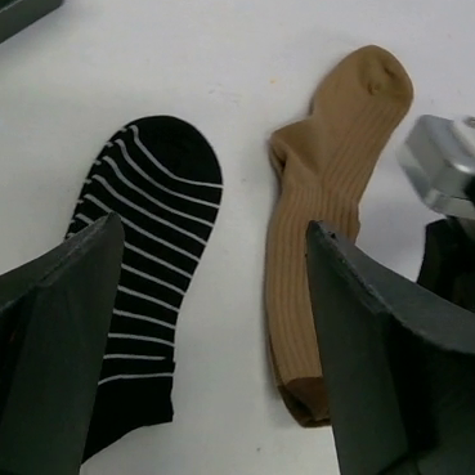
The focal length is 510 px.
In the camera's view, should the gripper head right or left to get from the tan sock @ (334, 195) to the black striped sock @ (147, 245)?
Left
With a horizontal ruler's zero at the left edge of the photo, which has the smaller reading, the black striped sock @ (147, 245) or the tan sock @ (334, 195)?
The black striped sock
